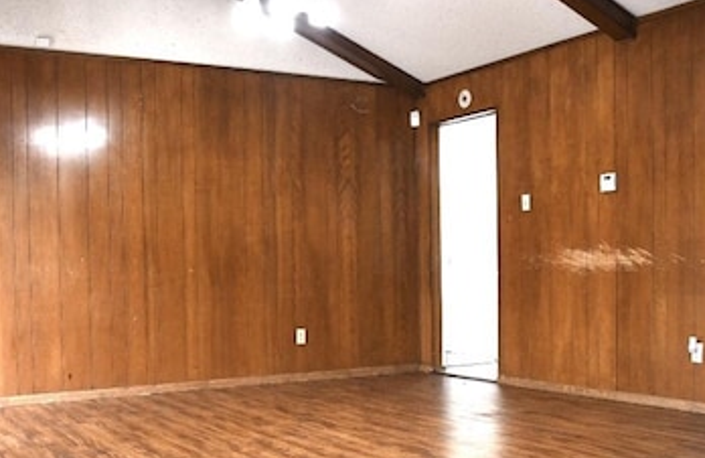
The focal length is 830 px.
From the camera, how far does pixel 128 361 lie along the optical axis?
6.25m

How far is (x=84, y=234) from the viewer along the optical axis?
6.13 metres

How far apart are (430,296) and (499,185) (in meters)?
1.29

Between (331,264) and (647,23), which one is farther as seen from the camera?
(331,264)

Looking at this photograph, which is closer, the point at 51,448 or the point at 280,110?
the point at 51,448

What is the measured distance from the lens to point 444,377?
700 centimetres

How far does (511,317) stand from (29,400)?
369 centimetres

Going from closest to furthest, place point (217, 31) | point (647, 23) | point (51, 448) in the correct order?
point (51, 448) < point (647, 23) < point (217, 31)

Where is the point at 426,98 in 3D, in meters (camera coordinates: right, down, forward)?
(0.66, -1.16, 7.54)

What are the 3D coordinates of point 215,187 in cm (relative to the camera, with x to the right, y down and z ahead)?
(-110, -33, 669)

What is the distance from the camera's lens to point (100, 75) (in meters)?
6.25

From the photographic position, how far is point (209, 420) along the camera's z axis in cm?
515

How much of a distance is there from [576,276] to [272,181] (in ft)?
8.42

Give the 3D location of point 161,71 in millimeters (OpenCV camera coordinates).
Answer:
(-1482, -1206, 6507)

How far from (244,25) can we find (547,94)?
2.41m

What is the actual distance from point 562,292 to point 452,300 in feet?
6.02

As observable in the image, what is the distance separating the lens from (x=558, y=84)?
20.4 feet

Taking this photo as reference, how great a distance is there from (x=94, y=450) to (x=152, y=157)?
276 cm

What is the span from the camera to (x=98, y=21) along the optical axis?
615 cm

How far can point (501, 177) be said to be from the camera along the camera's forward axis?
674 centimetres

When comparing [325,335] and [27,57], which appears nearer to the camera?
[27,57]

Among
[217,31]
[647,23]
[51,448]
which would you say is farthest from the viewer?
[217,31]

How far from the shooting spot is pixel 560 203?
6204 mm
